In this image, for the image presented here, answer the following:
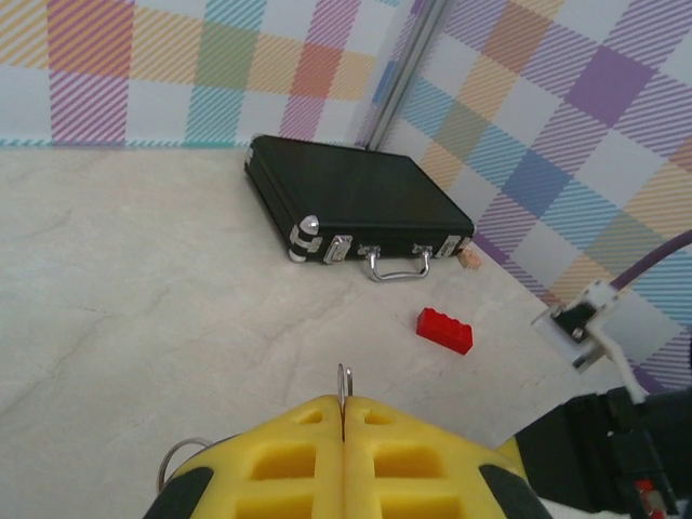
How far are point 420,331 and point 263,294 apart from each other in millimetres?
186

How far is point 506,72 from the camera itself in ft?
2.399

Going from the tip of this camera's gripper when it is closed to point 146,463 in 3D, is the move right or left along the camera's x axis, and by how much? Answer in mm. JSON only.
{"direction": "left", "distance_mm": 133}

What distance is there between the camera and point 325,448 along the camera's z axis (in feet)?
0.228

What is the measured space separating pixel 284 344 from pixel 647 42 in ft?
2.119

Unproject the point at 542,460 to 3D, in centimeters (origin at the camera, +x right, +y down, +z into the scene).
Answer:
(12.5, 12.3, 25.9)

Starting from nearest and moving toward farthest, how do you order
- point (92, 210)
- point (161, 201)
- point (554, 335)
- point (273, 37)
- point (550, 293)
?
point (554, 335) < point (92, 210) < point (161, 201) < point (273, 37) < point (550, 293)

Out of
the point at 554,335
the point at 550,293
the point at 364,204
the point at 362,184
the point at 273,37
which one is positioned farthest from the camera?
the point at 550,293

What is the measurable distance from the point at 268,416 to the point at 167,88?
1.540 ft

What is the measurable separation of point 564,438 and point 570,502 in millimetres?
34

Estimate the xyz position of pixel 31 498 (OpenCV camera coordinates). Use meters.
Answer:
(-0.183, 0.141, 0.250)

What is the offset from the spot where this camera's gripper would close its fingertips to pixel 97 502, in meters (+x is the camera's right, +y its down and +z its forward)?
(-0.151, 0.114, 0.168)

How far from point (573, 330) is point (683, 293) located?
0.481 meters

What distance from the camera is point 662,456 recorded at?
22.1 cm

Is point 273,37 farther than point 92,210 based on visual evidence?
Yes

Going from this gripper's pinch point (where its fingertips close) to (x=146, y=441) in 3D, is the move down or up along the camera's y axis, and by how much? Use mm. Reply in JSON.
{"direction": "down", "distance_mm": 93}

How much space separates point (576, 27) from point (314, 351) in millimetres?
637

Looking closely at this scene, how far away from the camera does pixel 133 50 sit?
0.523 m

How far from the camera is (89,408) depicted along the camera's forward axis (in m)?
0.300

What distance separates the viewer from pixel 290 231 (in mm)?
499

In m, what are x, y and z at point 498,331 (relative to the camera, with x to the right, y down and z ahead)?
(0.213, 0.094, 0.566)

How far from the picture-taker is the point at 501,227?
2.579ft

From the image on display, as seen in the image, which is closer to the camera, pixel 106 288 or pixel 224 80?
pixel 106 288

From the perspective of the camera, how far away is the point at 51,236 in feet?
1.321

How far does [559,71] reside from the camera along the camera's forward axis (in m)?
0.674

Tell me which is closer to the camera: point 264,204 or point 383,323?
point 383,323

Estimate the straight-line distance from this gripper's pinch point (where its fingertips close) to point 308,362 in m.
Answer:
0.320
